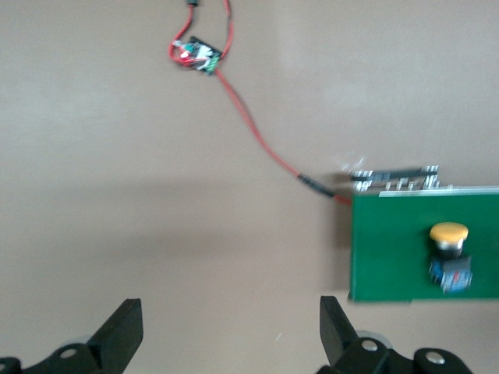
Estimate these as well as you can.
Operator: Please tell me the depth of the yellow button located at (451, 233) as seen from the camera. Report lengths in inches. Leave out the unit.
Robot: 15
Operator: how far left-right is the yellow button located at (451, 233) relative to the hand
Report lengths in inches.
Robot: right: 10
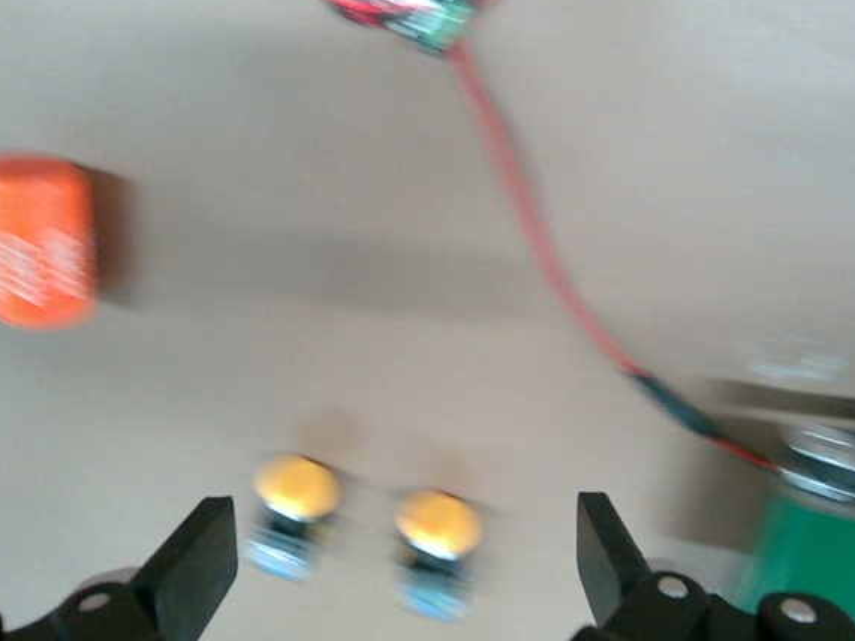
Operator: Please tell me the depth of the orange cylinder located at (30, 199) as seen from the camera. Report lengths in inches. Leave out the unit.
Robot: 11
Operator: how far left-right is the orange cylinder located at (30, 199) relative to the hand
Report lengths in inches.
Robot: left: 8
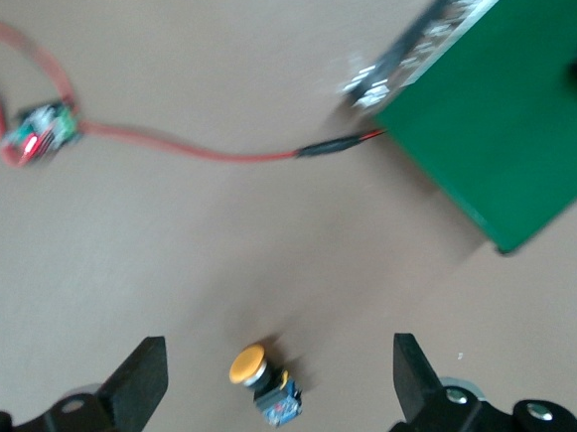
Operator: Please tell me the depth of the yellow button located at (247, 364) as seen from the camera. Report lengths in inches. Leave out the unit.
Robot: 14
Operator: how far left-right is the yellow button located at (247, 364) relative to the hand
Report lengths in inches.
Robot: left: 2
